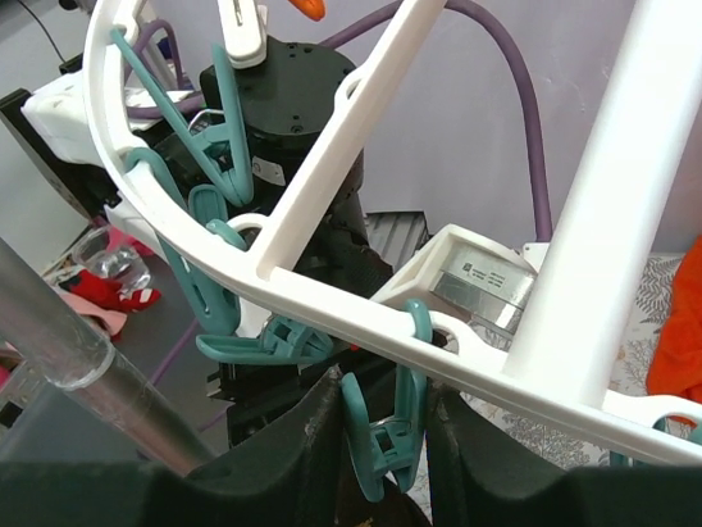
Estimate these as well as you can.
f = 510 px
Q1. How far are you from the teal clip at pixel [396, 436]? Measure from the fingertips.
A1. 18 mm.

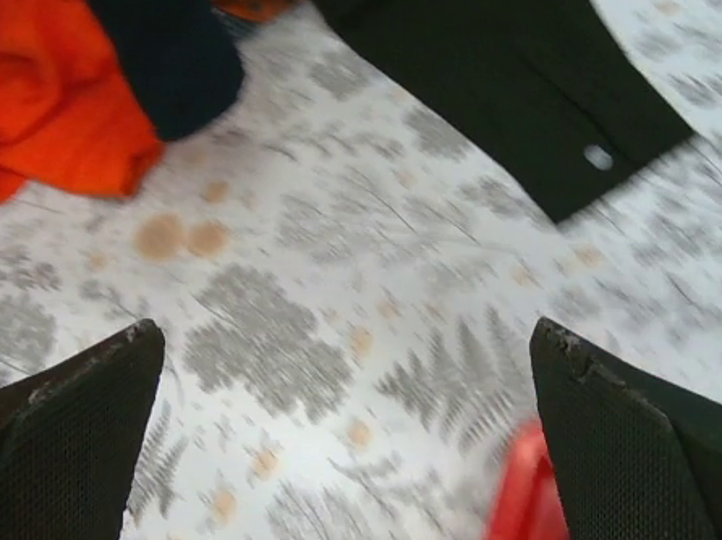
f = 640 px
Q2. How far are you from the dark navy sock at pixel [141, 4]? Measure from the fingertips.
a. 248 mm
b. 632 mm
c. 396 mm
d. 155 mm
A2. a.

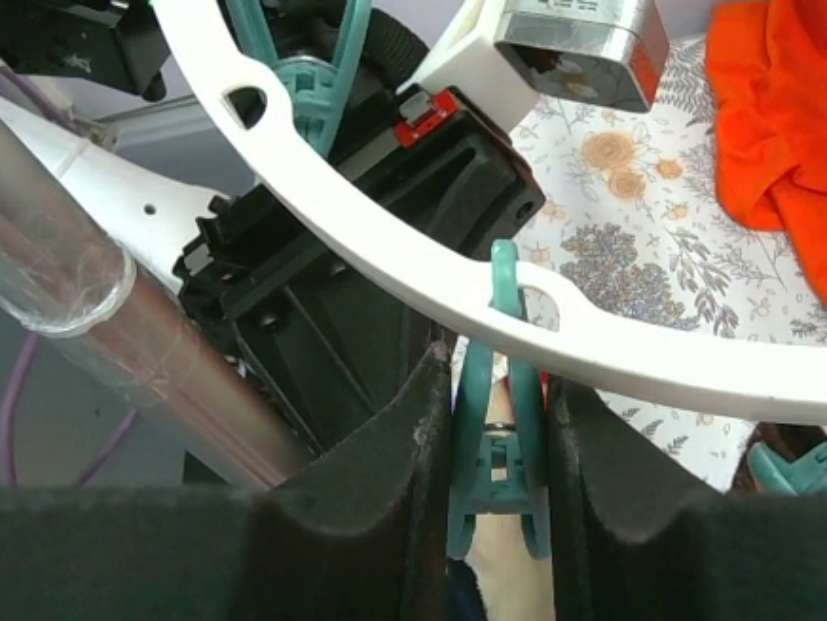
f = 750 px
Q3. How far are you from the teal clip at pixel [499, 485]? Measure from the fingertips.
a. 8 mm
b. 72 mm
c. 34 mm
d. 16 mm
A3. c.

